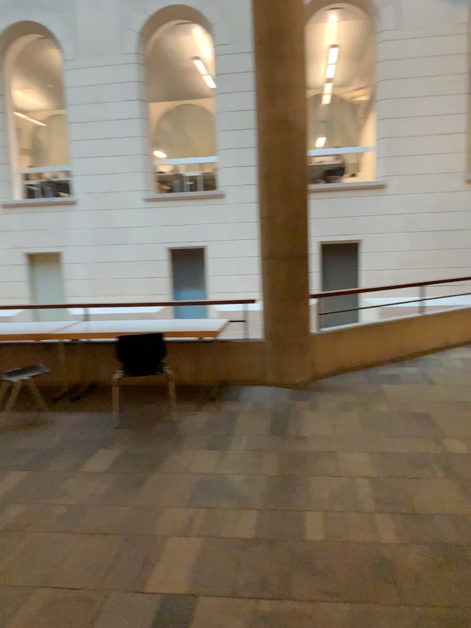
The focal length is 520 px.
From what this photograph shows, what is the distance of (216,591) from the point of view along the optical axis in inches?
91.8

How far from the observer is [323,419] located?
4.45 meters

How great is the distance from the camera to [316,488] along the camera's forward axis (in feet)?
10.6

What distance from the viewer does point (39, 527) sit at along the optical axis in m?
2.91

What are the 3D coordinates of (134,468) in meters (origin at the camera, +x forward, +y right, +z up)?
(3.64, -0.71, -1.09)

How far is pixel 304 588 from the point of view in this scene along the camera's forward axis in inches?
91.0

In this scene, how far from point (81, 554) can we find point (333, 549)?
127 centimetres

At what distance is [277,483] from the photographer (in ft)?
10.9

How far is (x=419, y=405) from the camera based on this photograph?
15.3 feet

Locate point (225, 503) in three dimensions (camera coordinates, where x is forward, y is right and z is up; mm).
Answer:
(3105, -64, -1137)

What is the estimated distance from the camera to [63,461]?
12.5ft

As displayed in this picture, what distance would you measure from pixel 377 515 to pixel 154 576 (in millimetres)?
1253

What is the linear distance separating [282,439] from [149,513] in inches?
54.0

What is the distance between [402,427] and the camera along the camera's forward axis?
4.17 m

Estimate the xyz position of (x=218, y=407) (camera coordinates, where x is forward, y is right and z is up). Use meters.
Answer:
(4.94, -0.17, -0.90)
